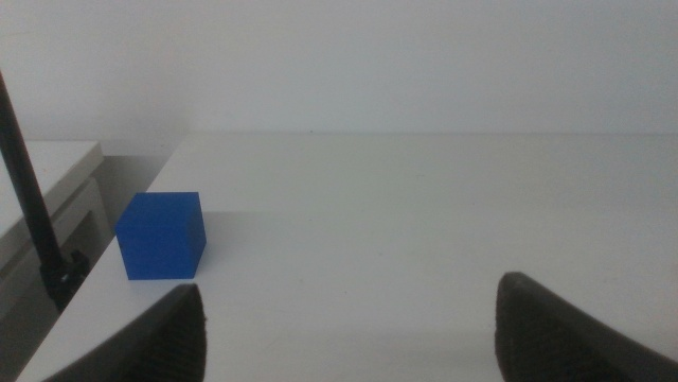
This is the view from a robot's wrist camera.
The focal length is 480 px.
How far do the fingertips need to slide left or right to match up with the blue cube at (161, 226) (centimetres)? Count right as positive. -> -13.7
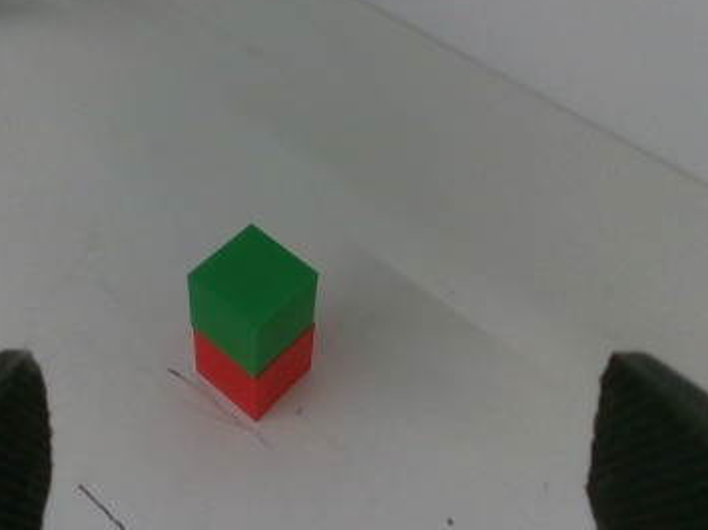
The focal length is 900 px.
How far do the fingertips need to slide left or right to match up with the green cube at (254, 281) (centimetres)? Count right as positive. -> -1.9
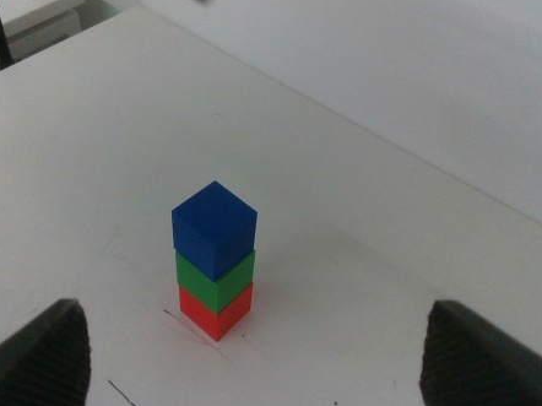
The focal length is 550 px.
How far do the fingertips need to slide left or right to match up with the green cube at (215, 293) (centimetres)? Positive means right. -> -1.9
